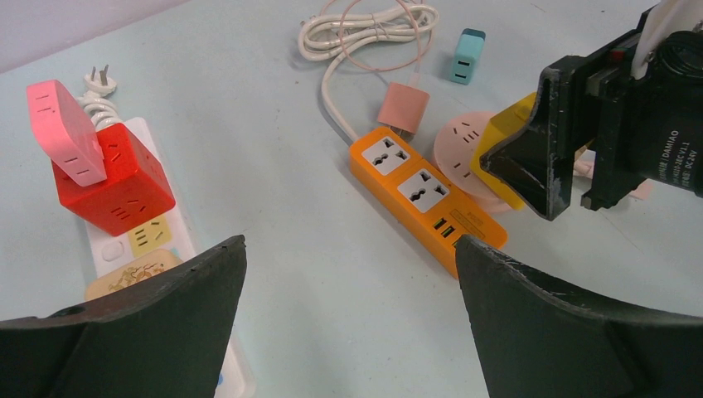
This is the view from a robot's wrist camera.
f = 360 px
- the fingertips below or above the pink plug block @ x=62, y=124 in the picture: below
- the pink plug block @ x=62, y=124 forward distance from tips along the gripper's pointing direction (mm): 95
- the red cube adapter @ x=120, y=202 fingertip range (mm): 225
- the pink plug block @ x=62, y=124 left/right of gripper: left
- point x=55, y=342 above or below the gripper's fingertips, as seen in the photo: below
